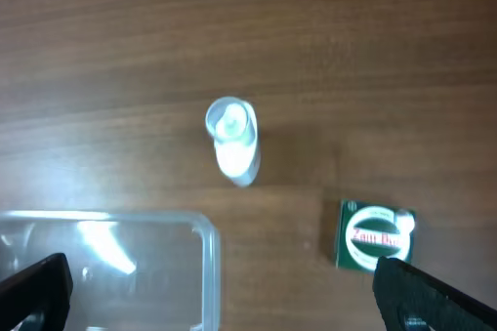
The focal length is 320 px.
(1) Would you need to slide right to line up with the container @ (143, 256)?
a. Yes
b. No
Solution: b. No
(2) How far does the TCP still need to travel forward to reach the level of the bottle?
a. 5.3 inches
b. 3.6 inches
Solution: a. 5.3 inches
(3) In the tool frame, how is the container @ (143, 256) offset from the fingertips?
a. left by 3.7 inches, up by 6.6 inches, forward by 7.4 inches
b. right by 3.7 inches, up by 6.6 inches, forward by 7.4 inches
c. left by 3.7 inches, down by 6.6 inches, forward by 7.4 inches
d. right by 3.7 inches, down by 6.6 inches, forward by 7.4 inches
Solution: c. left by 3.7 inches, down by 6.6 inches, forward by 7.4 inches
